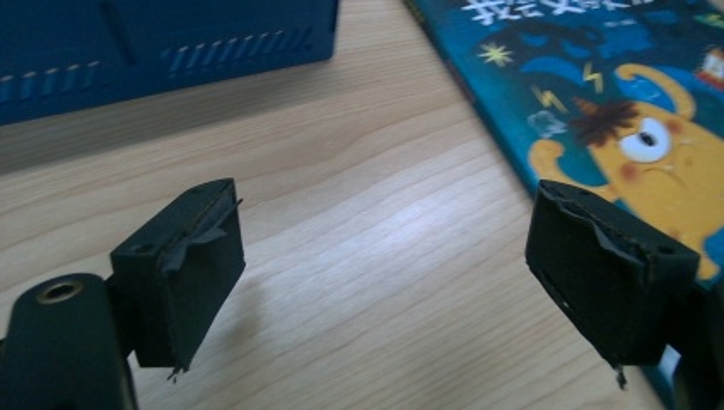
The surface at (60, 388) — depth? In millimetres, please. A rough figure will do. 46mm
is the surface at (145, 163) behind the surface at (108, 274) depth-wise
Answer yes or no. yes
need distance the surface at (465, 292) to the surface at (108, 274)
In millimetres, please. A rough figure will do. 122mm
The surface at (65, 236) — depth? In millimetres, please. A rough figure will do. 124mm
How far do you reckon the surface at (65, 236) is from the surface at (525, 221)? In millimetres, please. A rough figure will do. 171mm
